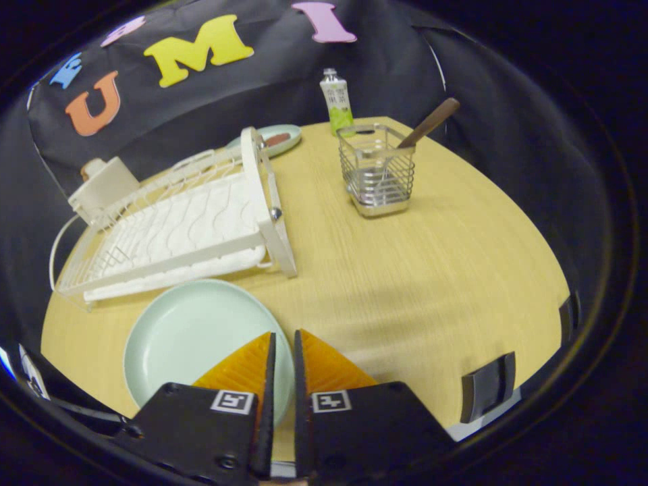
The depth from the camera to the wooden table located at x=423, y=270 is 22 centimetres.
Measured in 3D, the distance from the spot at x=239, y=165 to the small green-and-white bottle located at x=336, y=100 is 29 centimetres.
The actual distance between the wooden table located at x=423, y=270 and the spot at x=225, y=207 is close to 32 centimetres.
